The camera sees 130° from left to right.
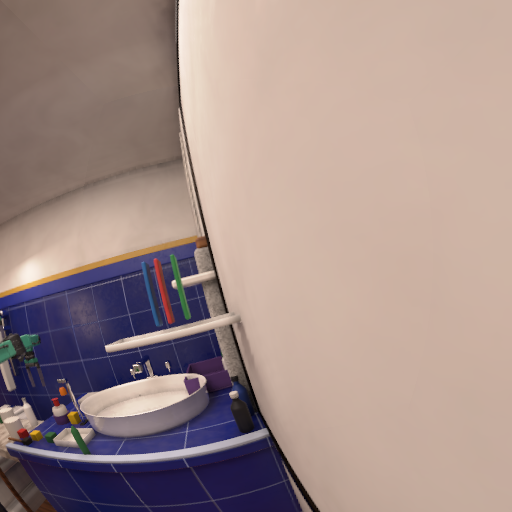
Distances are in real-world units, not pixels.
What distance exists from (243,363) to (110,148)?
1678mm

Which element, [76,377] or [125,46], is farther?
[76,377]

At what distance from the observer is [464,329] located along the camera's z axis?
0.115ft

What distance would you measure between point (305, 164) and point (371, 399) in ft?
0.348

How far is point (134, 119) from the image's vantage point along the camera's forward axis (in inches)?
45.37

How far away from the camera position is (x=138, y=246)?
62.00 inches

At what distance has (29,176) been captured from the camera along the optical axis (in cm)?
105.6

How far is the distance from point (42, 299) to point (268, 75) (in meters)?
2.246

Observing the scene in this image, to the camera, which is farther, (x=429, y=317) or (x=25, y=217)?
(x=25, y=217)

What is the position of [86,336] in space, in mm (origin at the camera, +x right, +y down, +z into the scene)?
(-1334, 633, 1342)

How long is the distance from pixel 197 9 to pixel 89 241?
6.033ft

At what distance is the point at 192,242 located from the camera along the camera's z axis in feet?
5.422

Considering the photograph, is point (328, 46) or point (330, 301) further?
point (330, 301)

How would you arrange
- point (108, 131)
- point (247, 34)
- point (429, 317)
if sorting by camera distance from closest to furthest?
1. point (429, 317)
2. point (247, 34)
3. point (108, 131)

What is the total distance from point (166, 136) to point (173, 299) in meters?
1.229

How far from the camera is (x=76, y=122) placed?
36.31 inches

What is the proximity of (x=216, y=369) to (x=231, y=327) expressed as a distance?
780 millimetres

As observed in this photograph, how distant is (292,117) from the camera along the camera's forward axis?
0.086m

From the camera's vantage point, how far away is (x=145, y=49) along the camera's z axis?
2.281 feet

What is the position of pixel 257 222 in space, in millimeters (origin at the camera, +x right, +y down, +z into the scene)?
(1, -26, 177)

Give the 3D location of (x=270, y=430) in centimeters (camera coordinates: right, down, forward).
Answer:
(4.6, 54.8, 55.9)

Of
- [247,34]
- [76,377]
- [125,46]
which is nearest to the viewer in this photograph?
[247,34]

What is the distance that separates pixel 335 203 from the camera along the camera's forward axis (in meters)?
0.077
